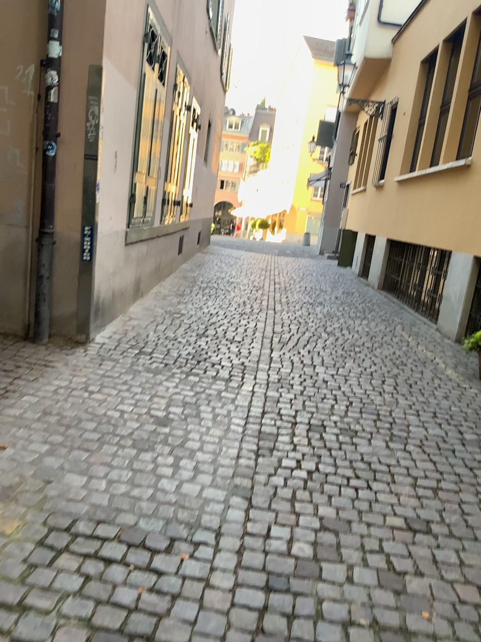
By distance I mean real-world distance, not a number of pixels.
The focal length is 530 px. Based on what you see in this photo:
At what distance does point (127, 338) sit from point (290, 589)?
3.01 metres

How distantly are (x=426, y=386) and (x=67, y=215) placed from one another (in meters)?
3.12

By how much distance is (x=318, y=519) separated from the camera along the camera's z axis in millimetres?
2271

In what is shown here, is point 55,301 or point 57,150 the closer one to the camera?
point 57,150

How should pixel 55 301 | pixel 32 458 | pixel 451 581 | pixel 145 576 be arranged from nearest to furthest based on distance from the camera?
1. pixel 145 576
2. pixel 451 581
3. pixel 32 458
4. pixel 55 301

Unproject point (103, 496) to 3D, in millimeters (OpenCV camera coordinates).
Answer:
(-572, 762, 2232)

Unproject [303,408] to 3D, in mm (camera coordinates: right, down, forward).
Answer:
(417, 622, 3508)

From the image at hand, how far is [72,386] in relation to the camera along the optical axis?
131 inches

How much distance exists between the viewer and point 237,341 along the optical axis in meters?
4.95

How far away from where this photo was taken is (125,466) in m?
2.50

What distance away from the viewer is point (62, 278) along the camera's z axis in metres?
4.23

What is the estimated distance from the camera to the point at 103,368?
12.3 feet

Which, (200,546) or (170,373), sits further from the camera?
(170,373)

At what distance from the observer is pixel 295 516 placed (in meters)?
2.28

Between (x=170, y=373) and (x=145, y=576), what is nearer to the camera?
(x=145, y=576)

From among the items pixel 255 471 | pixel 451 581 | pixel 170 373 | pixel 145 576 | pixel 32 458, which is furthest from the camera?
pixel 170 373

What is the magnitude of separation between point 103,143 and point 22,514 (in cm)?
293

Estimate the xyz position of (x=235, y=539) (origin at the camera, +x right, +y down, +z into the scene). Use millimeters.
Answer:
(-16, 878, 2086)

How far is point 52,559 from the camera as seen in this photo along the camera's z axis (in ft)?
5.99

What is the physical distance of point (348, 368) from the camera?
4.48 meters

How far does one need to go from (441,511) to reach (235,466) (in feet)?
3.18

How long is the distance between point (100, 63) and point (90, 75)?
0.12m

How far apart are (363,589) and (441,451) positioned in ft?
4.63
